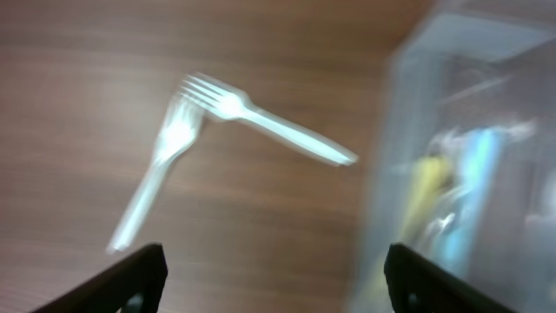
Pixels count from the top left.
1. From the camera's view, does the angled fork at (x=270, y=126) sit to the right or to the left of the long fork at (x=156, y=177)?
right
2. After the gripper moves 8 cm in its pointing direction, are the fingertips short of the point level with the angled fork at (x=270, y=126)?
Yep
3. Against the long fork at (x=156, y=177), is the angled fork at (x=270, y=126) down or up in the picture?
up
